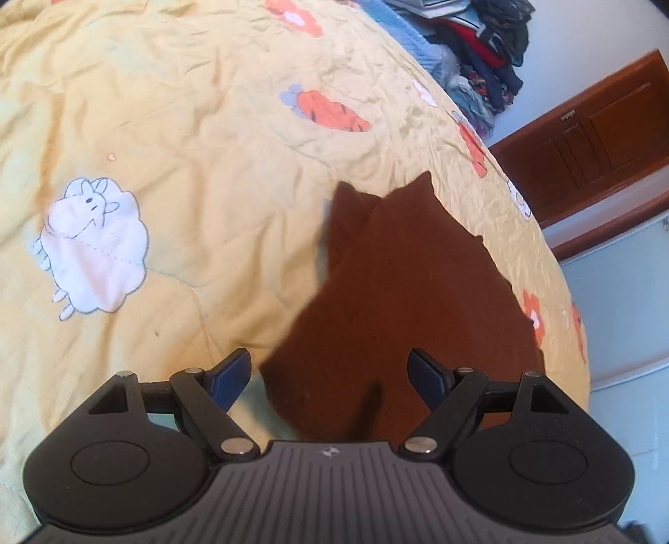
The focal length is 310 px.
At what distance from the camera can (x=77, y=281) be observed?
0.106 meters

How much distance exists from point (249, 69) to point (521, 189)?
2540 millimetres

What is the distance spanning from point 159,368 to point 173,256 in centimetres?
5.4

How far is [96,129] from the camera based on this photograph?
0.125 m

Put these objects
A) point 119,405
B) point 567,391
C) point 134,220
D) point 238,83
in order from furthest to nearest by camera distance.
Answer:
point 567,391, point 238,83, point 134,220, point 119,405

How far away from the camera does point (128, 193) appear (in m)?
0.131

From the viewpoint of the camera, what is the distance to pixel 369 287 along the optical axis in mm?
202

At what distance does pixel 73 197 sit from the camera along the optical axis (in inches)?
4.41

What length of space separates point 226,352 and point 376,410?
0.303ft

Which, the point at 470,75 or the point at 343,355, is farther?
the point at 470,75

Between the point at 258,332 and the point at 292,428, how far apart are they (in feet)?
0.172

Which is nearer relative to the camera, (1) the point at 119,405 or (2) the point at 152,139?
(1) the point at 119,405

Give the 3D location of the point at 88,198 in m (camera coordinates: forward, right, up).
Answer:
(0.117, -0.120, 0.040)

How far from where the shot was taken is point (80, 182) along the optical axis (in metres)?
0.115

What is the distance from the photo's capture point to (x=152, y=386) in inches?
3.38

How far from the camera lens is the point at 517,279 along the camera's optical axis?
0.413 m

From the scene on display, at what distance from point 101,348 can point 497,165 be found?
0.704m

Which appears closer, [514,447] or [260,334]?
[514,447]

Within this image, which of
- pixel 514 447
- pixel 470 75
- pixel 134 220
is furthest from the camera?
pixel 470 75

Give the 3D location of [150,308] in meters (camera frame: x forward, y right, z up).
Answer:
(0.125, -0.082, -0.013)

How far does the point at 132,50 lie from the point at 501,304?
43.7cm

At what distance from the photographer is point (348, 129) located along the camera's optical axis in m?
0.262

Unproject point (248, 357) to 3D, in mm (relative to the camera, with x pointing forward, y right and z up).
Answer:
(131, -35, -34)
